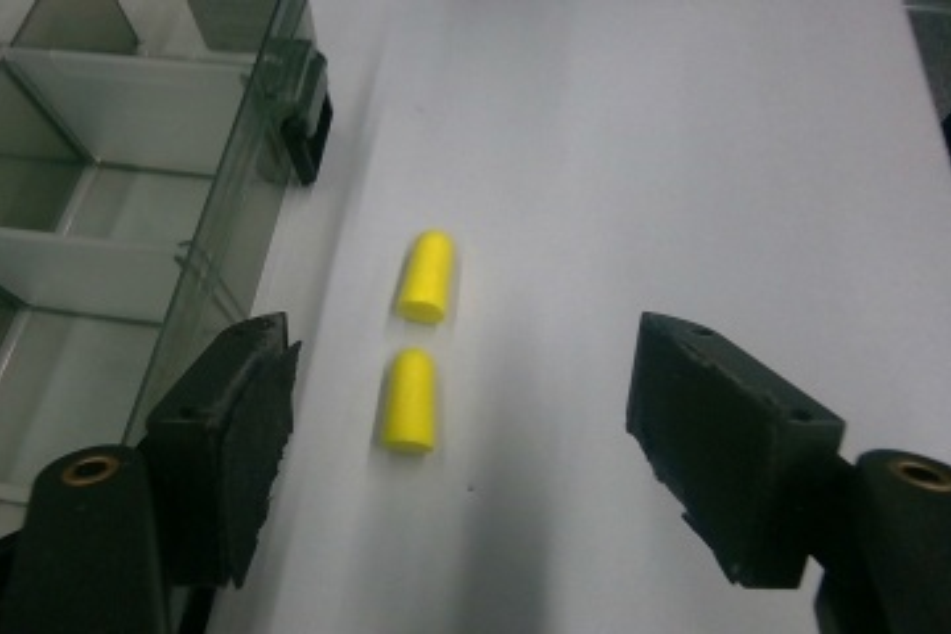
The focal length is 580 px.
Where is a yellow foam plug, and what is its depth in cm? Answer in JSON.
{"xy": [426, 289], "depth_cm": 14.3}
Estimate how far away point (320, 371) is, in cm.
14.9
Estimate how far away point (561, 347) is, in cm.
15.0
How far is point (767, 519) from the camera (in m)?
0.07
